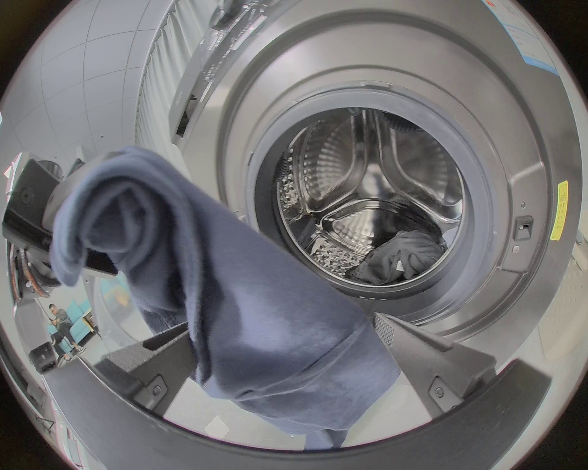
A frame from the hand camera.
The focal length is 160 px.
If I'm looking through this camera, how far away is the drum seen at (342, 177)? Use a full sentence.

Looking through the camera, the drum seen at (342, 177) is about 423 mm away.

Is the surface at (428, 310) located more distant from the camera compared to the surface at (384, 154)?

Nope

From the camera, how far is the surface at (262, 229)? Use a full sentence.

From where the picture was taken, the surface at (262, 229) is about 271 mm away.

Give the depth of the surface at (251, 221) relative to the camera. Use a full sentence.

The surface at (251, 221) appears at a camera distance of 262 mm.

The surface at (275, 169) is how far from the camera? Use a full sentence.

Along the camera's viewing axis, the surface at (275, 169) is 239 mm out.

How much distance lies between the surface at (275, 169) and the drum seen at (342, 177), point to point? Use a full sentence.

The surface at (275, 169) and the drum seen at (342, 177) sit about 255 mm from each other.

